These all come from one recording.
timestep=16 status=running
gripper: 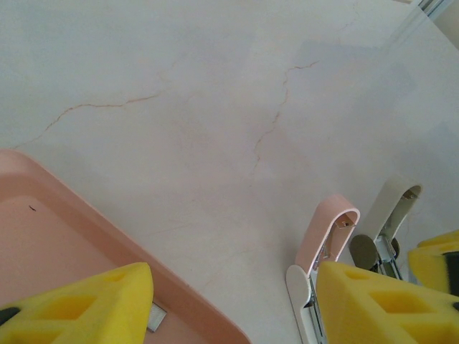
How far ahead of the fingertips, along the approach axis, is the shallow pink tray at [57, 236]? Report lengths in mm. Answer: 64
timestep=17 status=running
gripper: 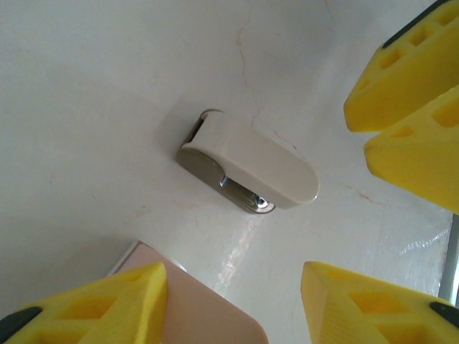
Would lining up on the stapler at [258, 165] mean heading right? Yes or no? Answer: Yes
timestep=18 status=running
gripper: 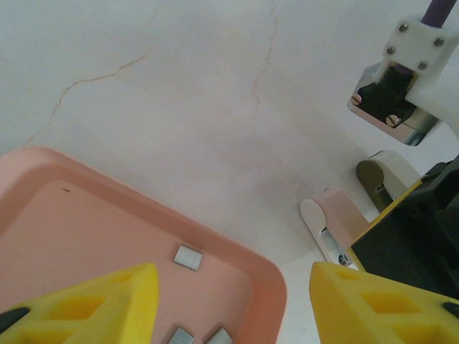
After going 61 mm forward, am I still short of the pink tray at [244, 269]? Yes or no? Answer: Yes
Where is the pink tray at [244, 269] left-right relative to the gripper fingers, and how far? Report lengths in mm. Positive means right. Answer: +8
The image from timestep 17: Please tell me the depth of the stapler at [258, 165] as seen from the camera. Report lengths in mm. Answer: 126
